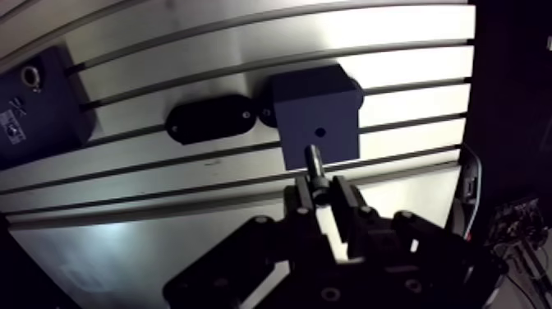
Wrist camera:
### Does the black mount stay within the width that fits between gripper fingers opened to 3 centimeters? Answer yes or no.
no

### is the blue block seen at (316,107) left or right of the tray seen at (42,99) in this picture?
right

### From the black mount seen at (210,119) to the tray seen at (42,99): what is the 3D move in camera-relative left/right, up/down and forward/back? A rough figure will do.
left 22 centimeters, up 3 centimeters, back 1 centimeter

